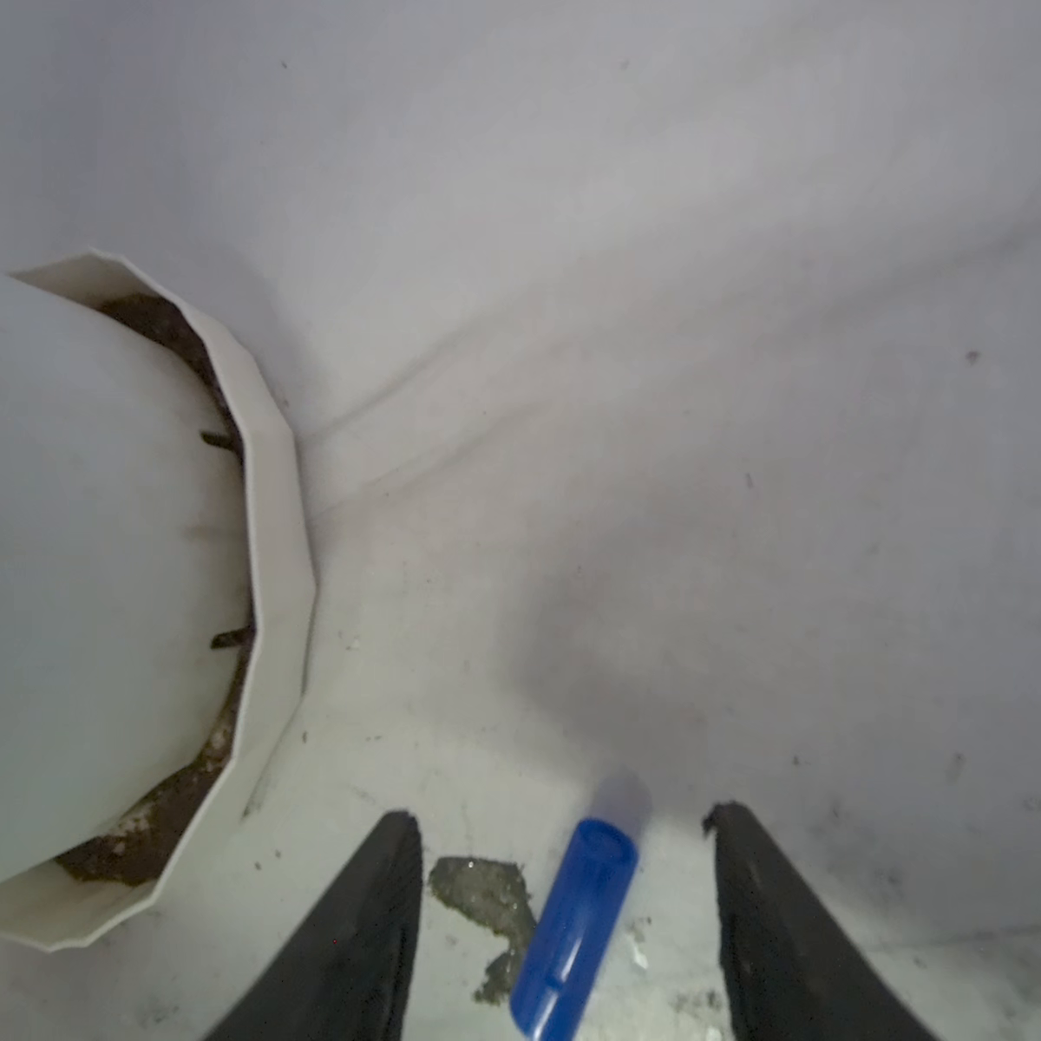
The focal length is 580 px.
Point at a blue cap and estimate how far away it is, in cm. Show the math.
Position in the image: (600, 858)
Edges: (540, 920), (606, 945)
Apparent span = sqrt((606 - 540)^2 + (945 - 920)^2) = 71 px
Actual span: about 1.3 cm
Distance from the camera = focal length * actual span / apparent span = 580 * 1.3 / 71 = 10.6 cm
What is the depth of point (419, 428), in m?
0.13
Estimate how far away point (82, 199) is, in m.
0.18
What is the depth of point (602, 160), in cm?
12.2
